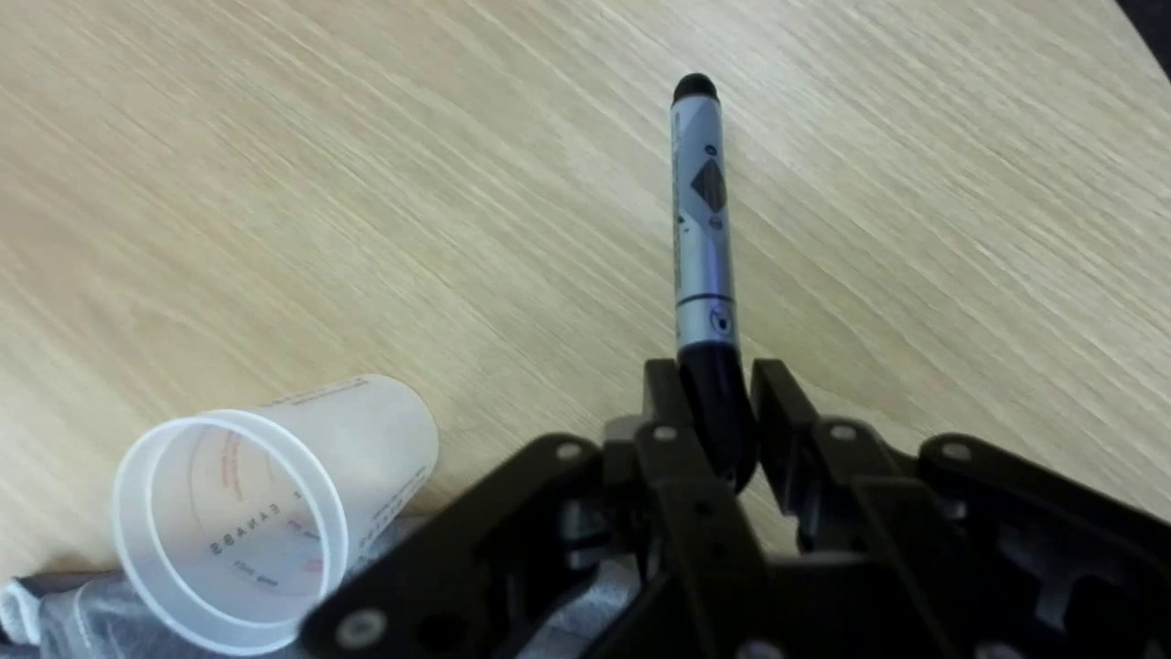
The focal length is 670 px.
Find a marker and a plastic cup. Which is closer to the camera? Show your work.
Marker: at (705, 328), depth: about 16.9 cm
Plastic cup: at (262, 491), depth: about 31.6 cm
Compare the depths: 16.9 < 31.6
Closer: marker
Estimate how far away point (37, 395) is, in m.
0.394
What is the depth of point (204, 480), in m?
0.287
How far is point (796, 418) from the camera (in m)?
0.137
